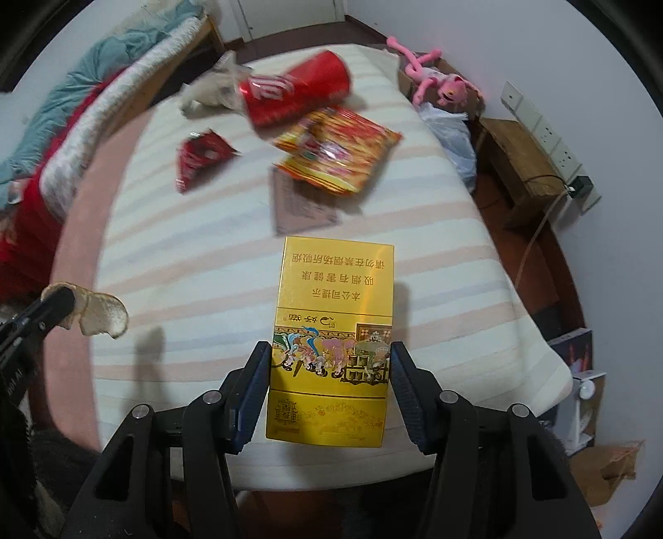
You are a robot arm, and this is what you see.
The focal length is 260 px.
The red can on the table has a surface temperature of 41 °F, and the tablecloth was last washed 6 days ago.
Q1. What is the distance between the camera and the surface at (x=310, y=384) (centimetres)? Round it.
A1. roughly 11 centimetres

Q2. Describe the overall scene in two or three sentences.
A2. A black two-fingered gripper is holding a yellow box with Chinese text above a table covered with a striped cloth. Several small items, including a red can and snack-like packets, lie further back on the table. A bed is on the left, and a white wall with power sockets is on the right.

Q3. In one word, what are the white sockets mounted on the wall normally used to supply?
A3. Electricity

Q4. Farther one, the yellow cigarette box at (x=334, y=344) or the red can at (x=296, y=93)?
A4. the red can

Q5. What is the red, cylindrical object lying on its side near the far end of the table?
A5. A drink can

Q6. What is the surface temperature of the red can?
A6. The red can's surface temperature is 41 °F.

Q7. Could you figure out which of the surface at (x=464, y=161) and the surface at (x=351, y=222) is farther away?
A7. the surface at (x=464, y=161)

